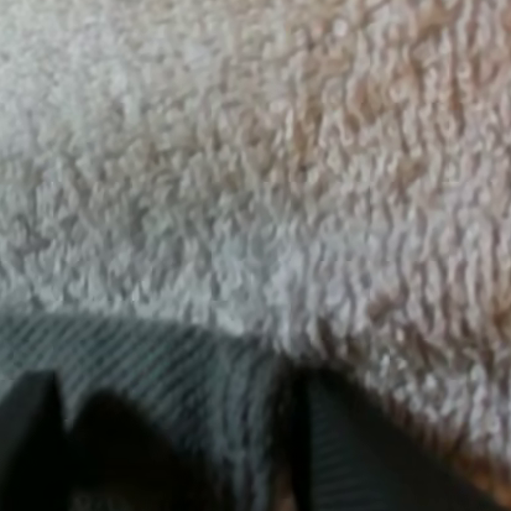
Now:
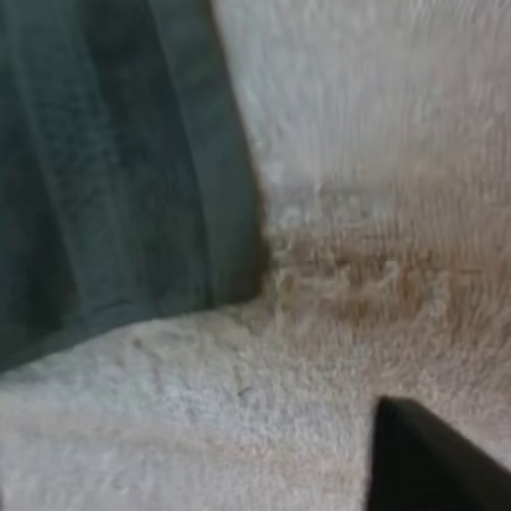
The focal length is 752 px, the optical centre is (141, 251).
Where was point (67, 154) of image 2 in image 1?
out of view
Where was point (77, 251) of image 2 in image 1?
out of view
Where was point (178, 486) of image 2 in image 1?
out of view
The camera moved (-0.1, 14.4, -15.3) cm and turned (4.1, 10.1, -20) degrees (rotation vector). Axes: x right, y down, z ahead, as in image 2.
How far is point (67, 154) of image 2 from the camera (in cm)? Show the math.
Same point in image 1: out of view, so can't triangulate
Depth ≈ 27.5 cm
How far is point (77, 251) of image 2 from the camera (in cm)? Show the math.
Same point in image 1: out of view, so can't triangulate
Depth ≈ 27.5 cm
